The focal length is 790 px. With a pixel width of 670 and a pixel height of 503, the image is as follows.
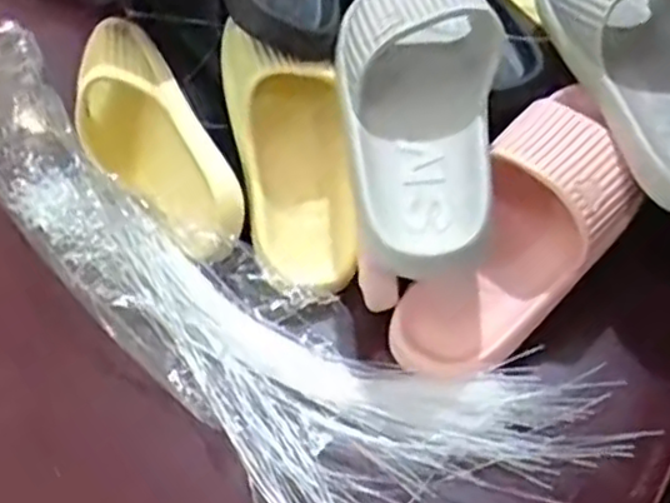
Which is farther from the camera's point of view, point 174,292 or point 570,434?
point 174,292

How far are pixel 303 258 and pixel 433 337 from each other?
0.367 feet

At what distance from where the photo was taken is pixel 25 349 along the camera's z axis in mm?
572

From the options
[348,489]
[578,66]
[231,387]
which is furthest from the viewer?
[578,66]

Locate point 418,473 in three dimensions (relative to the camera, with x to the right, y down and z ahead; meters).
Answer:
(0.052, 0.139, 0.485)

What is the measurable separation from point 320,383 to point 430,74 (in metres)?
0.240

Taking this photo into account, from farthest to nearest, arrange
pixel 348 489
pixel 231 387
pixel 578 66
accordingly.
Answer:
pixel 578 66 → pixel 231 387 → pixel 348 489

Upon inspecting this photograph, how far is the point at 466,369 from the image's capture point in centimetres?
51.8

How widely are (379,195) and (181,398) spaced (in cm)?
19.0

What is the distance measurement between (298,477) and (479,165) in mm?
233

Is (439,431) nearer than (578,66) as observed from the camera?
Yes

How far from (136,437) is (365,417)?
0.505 ft

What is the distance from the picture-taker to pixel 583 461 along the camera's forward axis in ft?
1.618

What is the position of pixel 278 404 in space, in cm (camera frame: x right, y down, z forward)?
(-3.8, 10.2, 52.0)

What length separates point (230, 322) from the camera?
0.558 metres

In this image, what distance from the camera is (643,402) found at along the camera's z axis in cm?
55.6

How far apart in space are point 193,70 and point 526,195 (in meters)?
0.289

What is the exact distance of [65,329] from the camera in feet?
1.896

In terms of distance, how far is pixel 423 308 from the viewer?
54.2cm

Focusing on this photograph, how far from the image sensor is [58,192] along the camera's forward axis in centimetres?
64.1

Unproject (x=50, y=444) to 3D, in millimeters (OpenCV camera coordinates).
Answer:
(-192, 130, 519)

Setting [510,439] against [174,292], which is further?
[174,292]

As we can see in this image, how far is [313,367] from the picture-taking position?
53.8 cm
